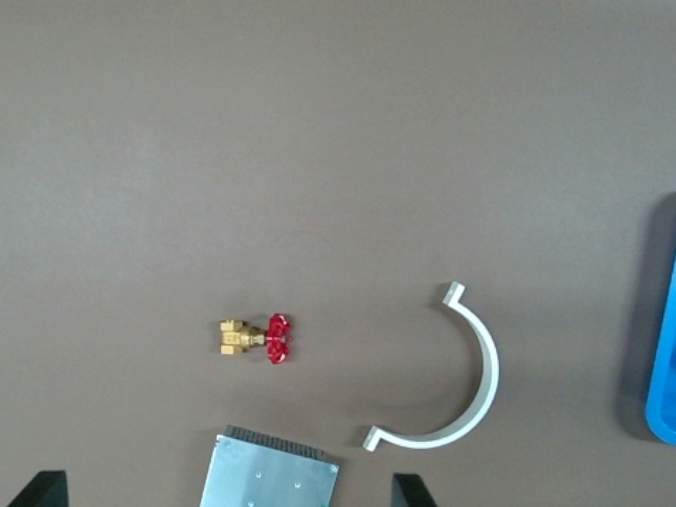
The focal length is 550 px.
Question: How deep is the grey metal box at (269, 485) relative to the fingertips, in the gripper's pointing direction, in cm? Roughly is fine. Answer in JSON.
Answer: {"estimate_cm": 39}

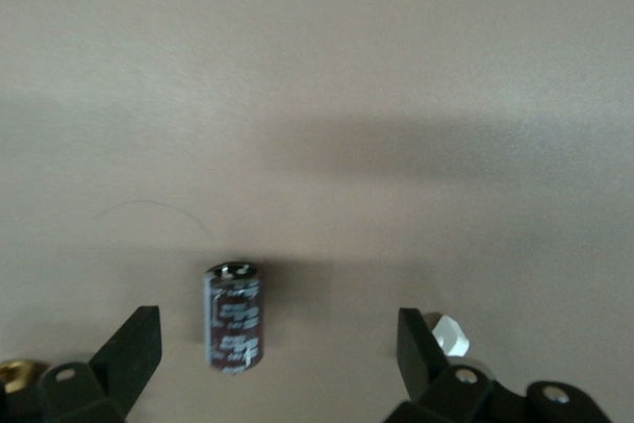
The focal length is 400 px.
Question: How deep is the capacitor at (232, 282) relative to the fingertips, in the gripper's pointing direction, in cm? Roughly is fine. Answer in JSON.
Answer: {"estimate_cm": 3}

